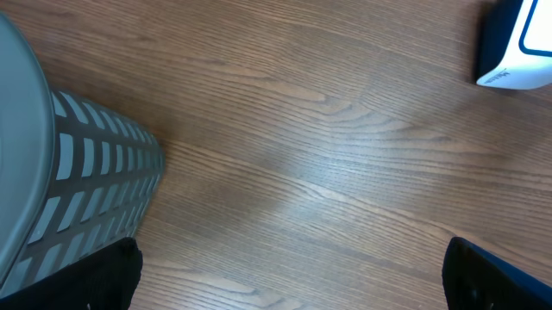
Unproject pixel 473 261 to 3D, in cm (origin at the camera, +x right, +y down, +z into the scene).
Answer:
(5.5, 3.0, 7.9)

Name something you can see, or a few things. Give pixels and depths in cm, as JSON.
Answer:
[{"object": "grey slatted basket", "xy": [86, 172], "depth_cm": 18.1}]

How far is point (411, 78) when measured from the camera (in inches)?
15.42

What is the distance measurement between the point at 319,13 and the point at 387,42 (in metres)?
0.104

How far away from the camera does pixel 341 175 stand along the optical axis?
0.387m

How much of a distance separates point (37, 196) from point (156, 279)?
29.5cm

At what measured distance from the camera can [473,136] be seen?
392 mm

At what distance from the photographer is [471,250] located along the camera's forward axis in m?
0.080

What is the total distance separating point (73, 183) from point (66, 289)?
0.132 metres

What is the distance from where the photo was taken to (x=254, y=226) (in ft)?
1.257

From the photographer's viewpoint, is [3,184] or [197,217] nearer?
[3,184]

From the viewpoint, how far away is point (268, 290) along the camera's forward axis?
1.253ft

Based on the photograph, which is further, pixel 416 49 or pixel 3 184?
pixel 416 49

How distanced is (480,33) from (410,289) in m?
0.377

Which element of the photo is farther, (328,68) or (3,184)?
(328,68)

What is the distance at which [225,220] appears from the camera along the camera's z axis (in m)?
0.382

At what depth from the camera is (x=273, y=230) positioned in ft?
1.258

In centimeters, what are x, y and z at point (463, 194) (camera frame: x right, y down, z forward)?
(26.1, 5.4, 39.0)
